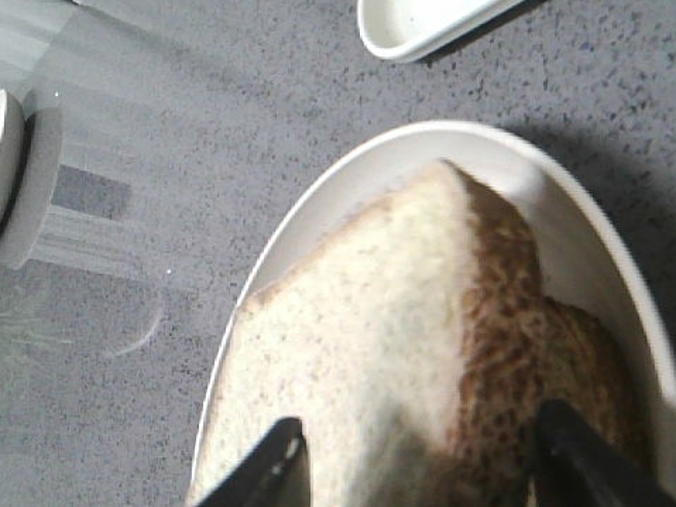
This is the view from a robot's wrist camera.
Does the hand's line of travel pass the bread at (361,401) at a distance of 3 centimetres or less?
Yes.
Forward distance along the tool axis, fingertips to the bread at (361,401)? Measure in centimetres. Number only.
2.4
